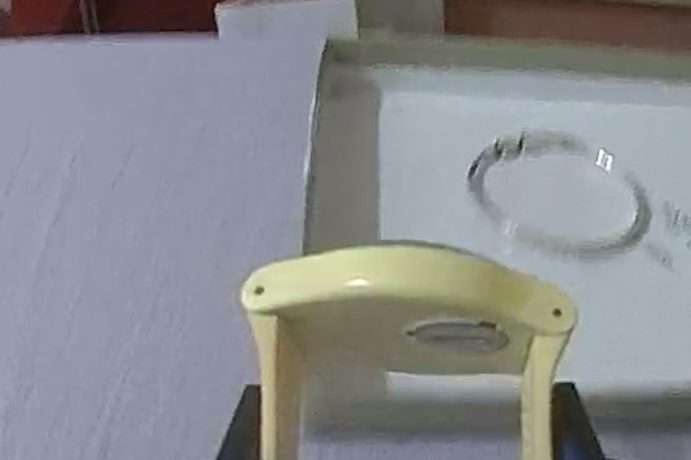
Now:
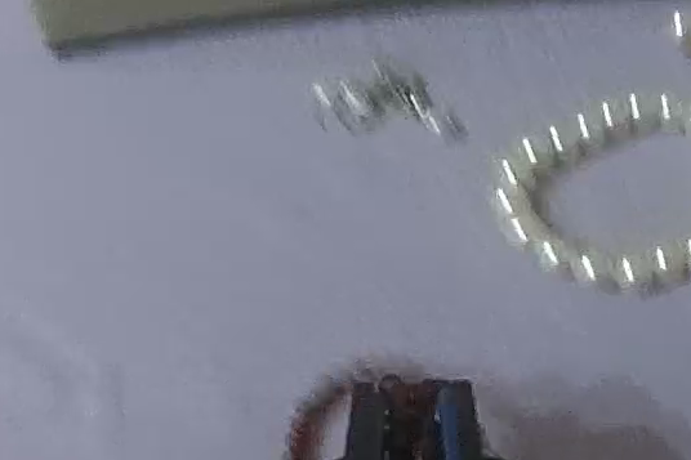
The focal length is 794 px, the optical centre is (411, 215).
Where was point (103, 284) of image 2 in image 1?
out of view
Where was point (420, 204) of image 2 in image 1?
out of view
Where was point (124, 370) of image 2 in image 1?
out of view
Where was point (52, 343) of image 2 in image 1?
out of view
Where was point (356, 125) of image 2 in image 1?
out of view
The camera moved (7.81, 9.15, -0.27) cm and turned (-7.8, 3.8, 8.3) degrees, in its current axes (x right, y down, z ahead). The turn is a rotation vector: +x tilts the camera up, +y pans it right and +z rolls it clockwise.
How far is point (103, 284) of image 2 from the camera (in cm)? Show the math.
Match in image 1: out of view, so can't triangulate
Estimated depth ≈ 18.3 cm
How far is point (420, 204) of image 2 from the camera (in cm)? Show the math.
Match in image 1: out of view, so can't triangulate
Estimated depth ≈ 20.1 cm
